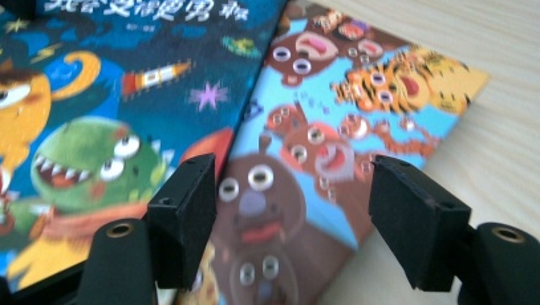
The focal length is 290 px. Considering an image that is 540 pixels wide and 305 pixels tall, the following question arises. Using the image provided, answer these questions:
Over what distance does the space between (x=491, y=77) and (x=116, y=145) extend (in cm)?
25.1

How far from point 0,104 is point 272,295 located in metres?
0.185

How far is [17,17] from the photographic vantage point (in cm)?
21.2

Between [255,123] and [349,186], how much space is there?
5.9cm

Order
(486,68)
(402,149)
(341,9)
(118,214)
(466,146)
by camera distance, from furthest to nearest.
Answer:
1. (341,9)
2. (486,68)
3. (466,146)
4. (402,149)
5. (118,214)

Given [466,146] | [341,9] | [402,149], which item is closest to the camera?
[402,149]

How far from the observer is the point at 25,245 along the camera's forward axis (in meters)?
0.116

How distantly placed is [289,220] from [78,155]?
108 mm

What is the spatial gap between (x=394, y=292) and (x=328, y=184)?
0.199 ft

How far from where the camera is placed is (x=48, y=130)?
0.491 feet

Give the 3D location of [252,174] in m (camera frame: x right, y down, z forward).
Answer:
(-0.008, 0.011, 0.140)

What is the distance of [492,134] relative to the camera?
0.596 feet

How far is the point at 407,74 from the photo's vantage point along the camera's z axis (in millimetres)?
173

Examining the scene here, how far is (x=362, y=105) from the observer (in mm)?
161

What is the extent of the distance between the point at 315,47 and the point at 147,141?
12.1cm

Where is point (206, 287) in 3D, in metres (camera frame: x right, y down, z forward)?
(-0.025, 0.053, 0.113)

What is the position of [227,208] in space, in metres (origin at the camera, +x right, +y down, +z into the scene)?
(-0.019, 0.026, 0.130)

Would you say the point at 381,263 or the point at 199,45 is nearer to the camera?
the point at 381,263

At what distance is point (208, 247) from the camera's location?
12.1cm

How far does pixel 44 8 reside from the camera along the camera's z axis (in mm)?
221

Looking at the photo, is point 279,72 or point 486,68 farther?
point 486,68

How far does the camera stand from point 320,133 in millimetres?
151

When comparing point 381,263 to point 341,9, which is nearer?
point 381,263
